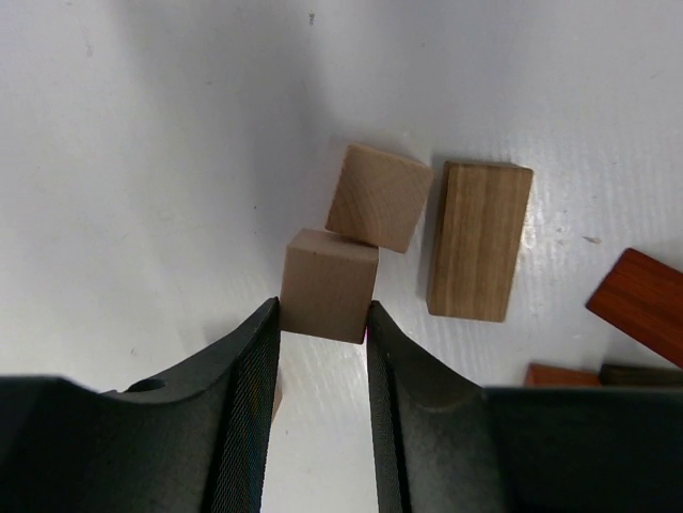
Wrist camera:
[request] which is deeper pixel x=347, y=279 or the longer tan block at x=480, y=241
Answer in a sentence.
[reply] The longer tan block at x=480, y=241 is deeper.
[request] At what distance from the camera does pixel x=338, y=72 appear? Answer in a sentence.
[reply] I'd estimate 6.2 inches.
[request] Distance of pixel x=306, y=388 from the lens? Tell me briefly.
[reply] Roughly 7.8 inches from the viewpoint.
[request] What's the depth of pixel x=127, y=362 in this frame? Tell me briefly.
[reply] 8.1 inches or so.
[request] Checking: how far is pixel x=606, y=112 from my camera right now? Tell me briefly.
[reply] Roughly 6.0 inches.
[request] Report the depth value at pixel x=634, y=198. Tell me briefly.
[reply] Somewhere near 6.2 inches.
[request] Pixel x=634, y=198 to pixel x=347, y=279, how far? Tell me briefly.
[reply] approx 4.6 inches
